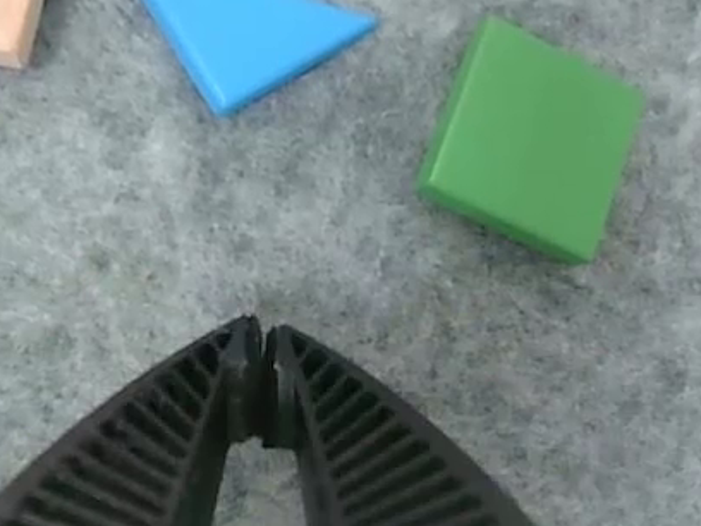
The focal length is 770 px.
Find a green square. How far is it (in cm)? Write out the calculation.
Pixel: (533, 138)
Opposite edges: (499, 231), (569, 54)
Size in the image = √((569 − 499)² + (231 − 54)²) = 190 px
Real size ≈ 3.6 cm
Depth = focal length × real size / size in the image = 770 × 3.6 / 190 = 14.6 cm
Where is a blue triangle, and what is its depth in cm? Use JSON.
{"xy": [243, 35], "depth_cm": 13.6}
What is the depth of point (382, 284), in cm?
14.4
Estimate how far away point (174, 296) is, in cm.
13.6
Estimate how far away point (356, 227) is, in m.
0.144
